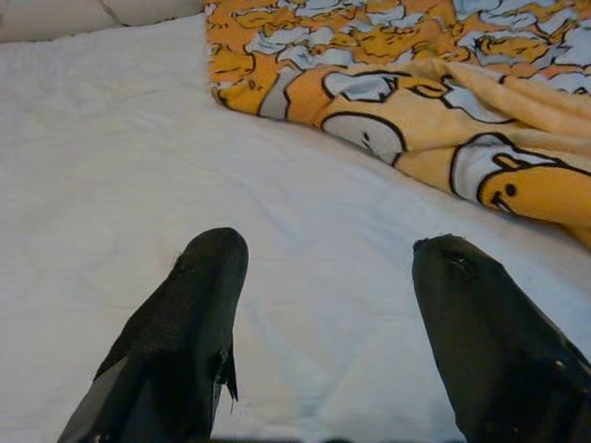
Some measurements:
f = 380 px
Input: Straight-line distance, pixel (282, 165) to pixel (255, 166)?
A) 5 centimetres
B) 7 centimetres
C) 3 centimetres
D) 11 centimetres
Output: C
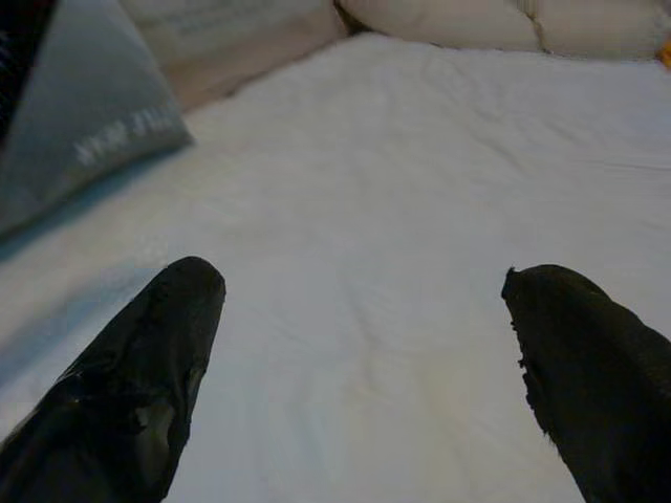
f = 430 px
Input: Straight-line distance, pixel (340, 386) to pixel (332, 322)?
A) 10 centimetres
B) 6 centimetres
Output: B
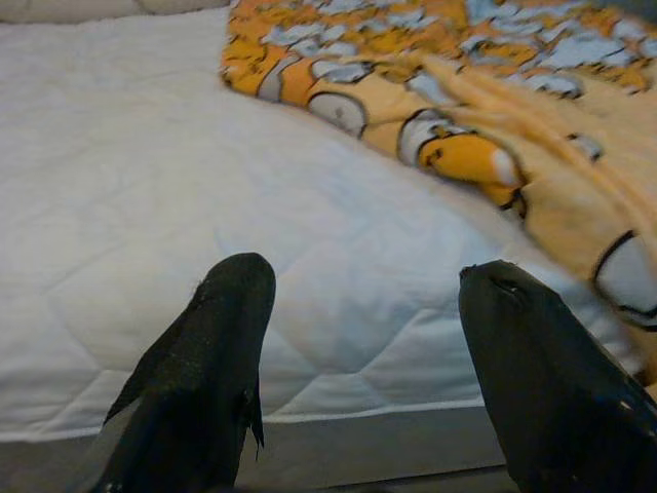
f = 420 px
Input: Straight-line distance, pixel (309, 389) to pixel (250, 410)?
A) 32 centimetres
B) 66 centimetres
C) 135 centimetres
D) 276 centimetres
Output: A
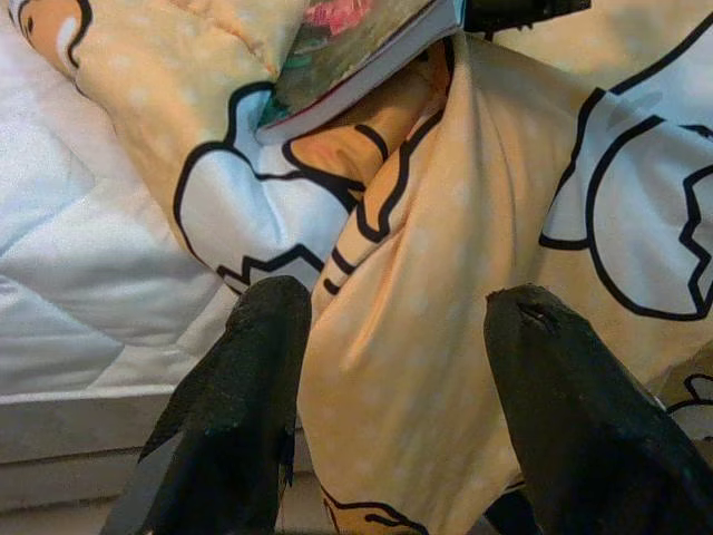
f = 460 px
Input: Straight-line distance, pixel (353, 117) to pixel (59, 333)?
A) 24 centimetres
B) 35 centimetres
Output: A
